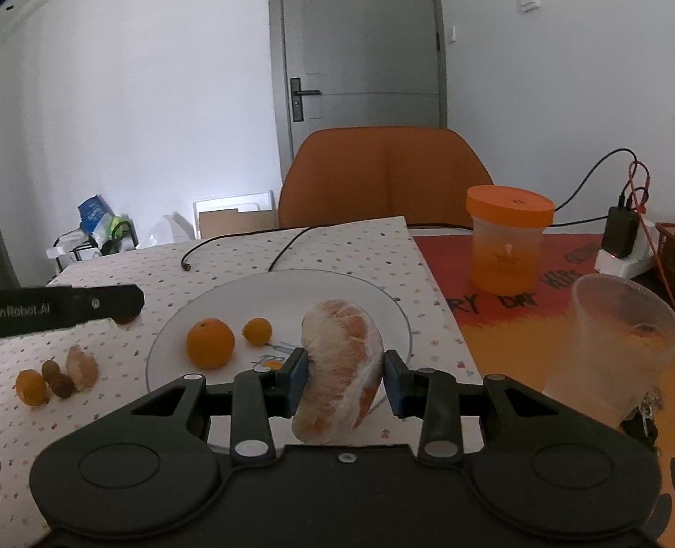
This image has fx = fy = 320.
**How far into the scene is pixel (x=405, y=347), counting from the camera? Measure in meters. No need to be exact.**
0.21 meters.

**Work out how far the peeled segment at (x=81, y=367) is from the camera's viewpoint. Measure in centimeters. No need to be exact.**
23 centimeters.

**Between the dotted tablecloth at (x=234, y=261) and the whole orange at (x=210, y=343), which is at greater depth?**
The dotted tablecloth.

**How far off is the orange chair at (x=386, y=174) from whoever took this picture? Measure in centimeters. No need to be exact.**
68 centimeters.

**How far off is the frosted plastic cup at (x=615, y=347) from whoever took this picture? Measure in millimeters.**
112 millimeters.

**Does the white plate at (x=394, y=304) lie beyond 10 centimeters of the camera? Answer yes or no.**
Yes.

